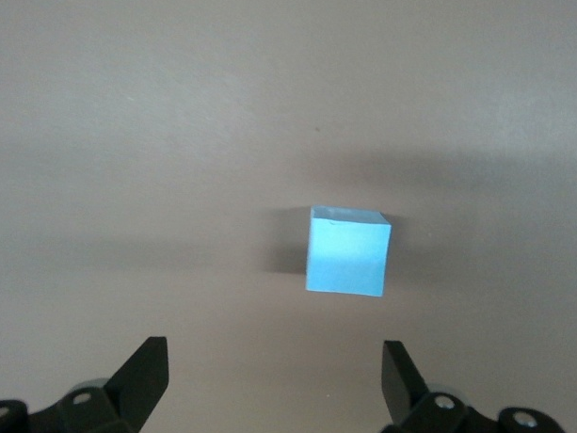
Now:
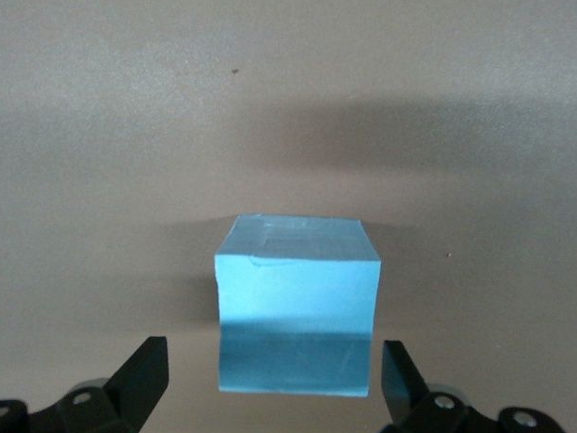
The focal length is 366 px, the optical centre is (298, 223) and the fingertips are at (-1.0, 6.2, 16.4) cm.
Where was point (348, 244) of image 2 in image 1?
[374, 219]
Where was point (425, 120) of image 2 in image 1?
[417, 160]
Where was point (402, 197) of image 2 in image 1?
[403, 200]
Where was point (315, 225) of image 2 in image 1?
[355, 212]
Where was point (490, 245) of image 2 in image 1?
[453, 230]
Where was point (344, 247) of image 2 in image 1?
[372, 219]
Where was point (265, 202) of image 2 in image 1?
[327, 200]
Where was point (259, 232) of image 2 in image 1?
[327, 212]
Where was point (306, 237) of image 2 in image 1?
[352, 215]
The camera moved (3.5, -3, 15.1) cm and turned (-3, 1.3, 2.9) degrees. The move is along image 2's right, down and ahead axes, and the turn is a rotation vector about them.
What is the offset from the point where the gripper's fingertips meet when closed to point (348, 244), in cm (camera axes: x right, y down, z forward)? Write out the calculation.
In image 1: (374, 219)
Lens distortion: small
Without the rotation = (374, 219) rotated by (3, -1.3, -2.9) degrees = (365, 196)
Shift in y = 196 − 244 = -48 px
Pixels from centre = 196 − 223 = -27 px
Depth = (focal length × move down − pixels from centre × move ahead) ÷ shift = (366 × (-3) − (-27) × 15.1) ÷ (-48) = (-1098 − (-407.7)) ÷ (-48) = -690.3 ÷ (-48) = 14.4 cm
Right of the camera = (x − centre x) × depth ÷ focal length = (348 − 298) × 14.4 ÷ 366 = 2.0 cm
Down from the camera = (y − centre y) × depth ÷ focal length = (244 − 223) × 14.4 ÷ 366 = 0.8 cm
From the fingertips = (right, down, depth) − fingertips = (2.0, 0.8, 14.4) − (-1.0, 6.2, 16.4) = (3.0, -5.4, -2.0) cm
Would closing now pinch that exact spot? no
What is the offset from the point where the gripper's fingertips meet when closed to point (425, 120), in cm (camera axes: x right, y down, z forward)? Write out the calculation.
In image 1: (417, 160)
Lens distortion: small
Without the rotation = (417, 160) rotated by (3, -1.3, -2.9) degrees = (405, 135)
Shift in x = 405 − 425 = -20 px
Pixels from centre = 405 − 298 = 107 px
Depth = (focal length × move right − pixels from centre × move ahead) ÷ shift = (366 × 3.5 − 107 × 15.1) ÷ (-20) = (1281 − 1615.7) ÷ (-20) = -334.7 ÷ (-20) = 16.7 cm
Right of the camera = (x − centre x) × depth ÷ focal length = (425 − 298) × 16.7 ÷ 366 = 5.8 cm
Down from the camera = (y − centre y) × depth ÷ focal length = (120 − 223) × 16.7 ÷ 366 = -4.7 cm
From the fingertips = (right, down, depth) − fingertips = (5.8, -4.7, 16.7) − (-1.0, 6.2, 16.4) = (6.8, -10.9, 0.3) cm
Would closing now pinch that exact spot? no
